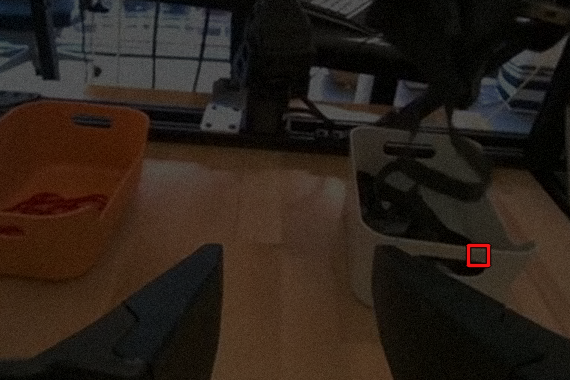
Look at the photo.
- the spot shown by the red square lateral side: right
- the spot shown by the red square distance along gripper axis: 23 cm
